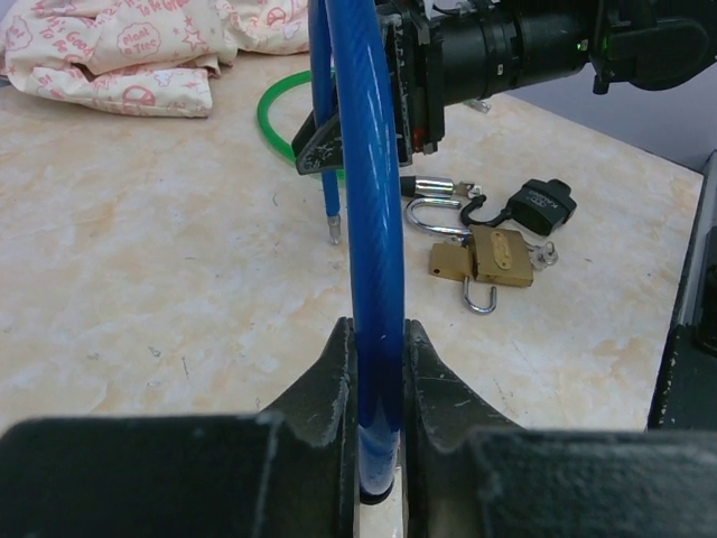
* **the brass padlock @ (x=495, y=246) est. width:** 2.2 inches
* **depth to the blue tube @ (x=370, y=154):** 4.0 inches
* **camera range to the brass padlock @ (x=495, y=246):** 17.1 inches
